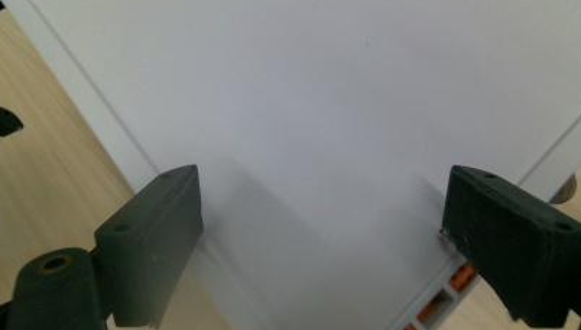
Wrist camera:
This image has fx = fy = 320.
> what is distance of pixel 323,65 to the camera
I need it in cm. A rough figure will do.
19 centimeters
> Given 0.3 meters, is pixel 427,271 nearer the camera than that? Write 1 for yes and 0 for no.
1
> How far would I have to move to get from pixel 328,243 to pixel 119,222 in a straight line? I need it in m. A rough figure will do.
0.09 meters
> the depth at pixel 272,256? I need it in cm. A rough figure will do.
14 centimeters
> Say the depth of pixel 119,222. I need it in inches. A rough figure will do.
3 inches
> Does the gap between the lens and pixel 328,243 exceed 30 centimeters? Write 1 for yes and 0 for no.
0
